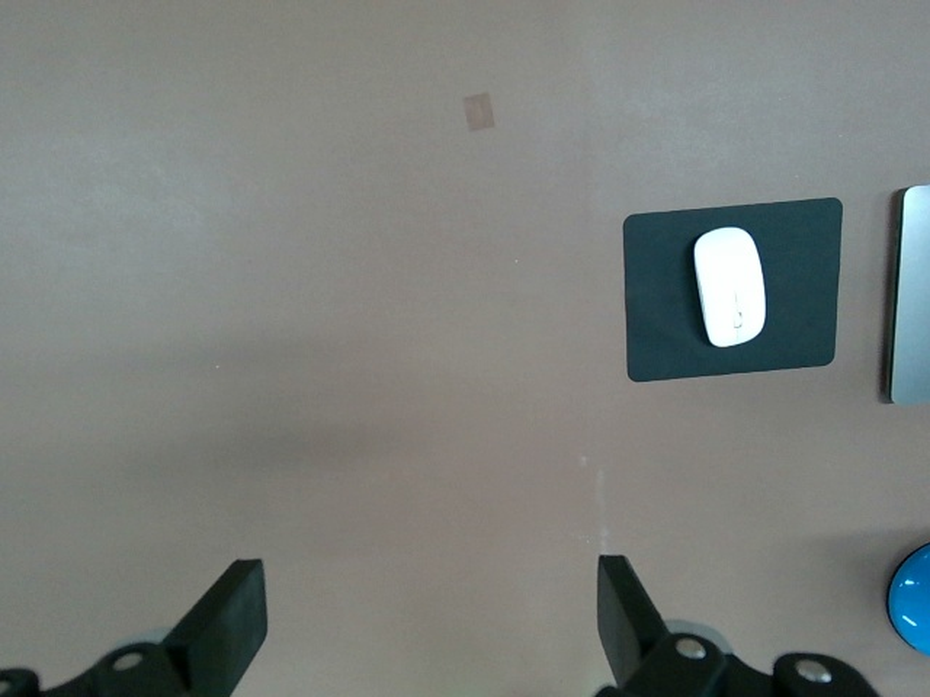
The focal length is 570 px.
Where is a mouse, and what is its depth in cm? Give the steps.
Pixel: (728, 285)
Edge pixels: (722, 229), (738, 342)
Size in the image = sqrt((738 - 722)**2 + (342 - 229)**2) = 114 px
Real size ~ 10.8 cm
Depth = focal length * real size / size in the image = 570 * 10.8 / 114 = 54.0 cm
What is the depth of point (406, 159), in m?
0.511
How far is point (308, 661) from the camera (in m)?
0.629
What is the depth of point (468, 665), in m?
0.633
